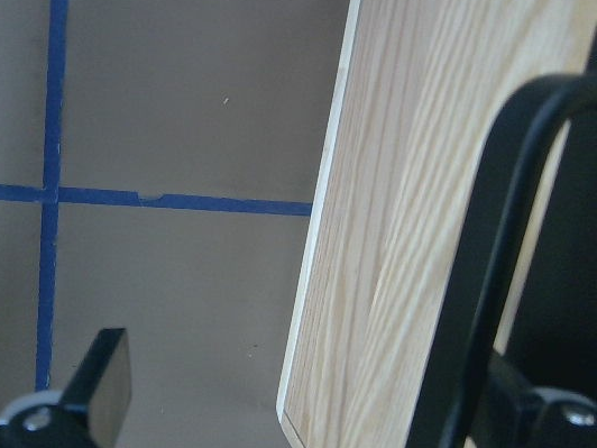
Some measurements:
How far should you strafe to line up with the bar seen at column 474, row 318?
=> Right: 4 cm
